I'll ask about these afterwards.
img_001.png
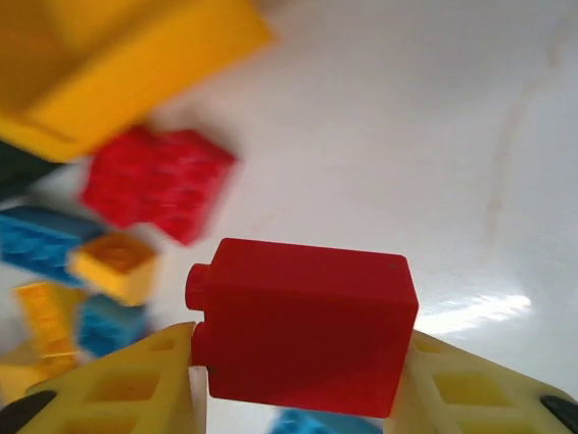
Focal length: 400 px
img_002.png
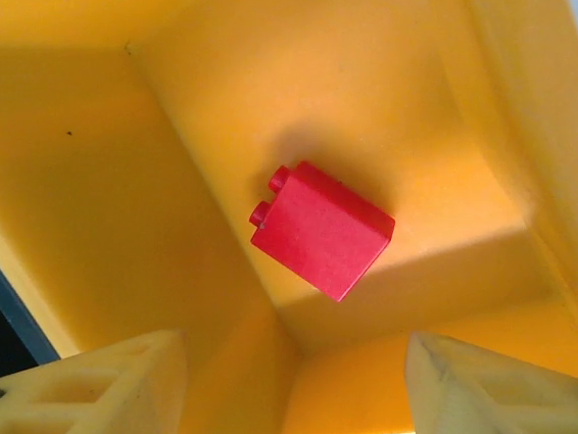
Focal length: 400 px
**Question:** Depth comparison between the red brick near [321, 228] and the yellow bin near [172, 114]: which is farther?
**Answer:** yellow bin

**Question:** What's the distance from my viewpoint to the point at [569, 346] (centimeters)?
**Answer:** 11.8

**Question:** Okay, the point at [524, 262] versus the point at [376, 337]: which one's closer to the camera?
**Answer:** point at [524, 262]

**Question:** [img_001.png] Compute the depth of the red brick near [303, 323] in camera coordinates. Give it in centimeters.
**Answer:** 7.3

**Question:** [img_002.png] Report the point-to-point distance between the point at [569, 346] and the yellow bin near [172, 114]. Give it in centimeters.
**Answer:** 15.2

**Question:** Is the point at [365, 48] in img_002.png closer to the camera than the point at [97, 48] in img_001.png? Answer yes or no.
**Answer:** yes

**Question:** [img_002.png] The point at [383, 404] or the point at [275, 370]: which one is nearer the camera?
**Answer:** point at [383, 404]

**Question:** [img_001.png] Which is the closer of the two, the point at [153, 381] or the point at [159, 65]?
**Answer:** point at [153, 381]

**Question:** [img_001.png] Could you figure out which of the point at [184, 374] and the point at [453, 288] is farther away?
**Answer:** point at [453, 288]

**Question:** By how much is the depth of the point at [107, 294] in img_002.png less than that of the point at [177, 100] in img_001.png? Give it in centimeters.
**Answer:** 8.1

